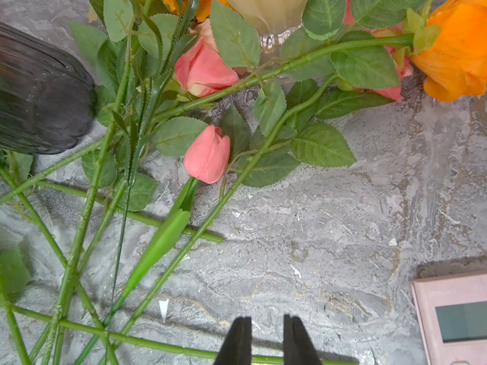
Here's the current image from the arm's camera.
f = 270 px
**Question:** fingers to the orange rose how far
In meters, please.
**Answer:** 0.193 metres

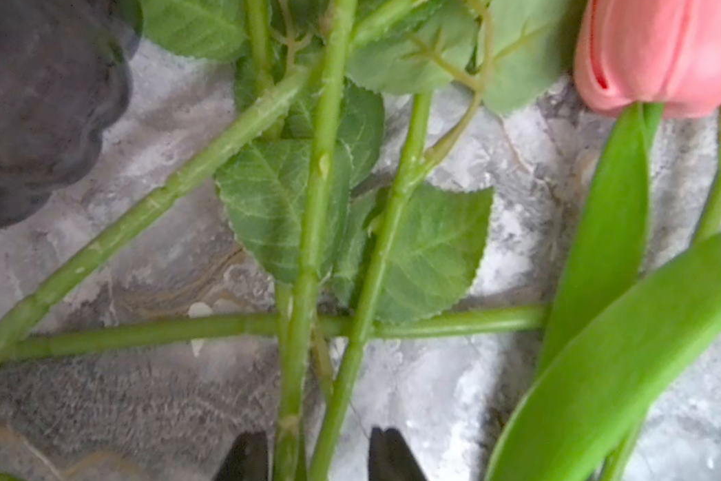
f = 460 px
**Question:** fingers to the pink bud at <671, 18> how far
In meters, please.
**Answer:** 0.116 metres

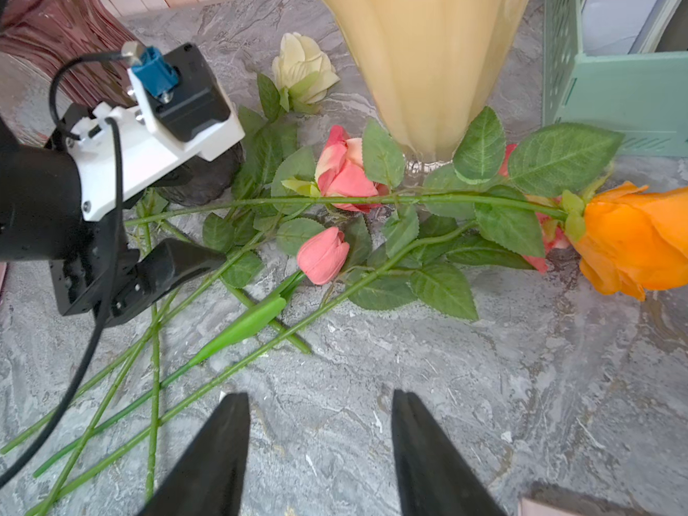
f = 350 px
**Question:** fingers to the orange rose how far
In meters, please.
**Answer:** 0.206 metres

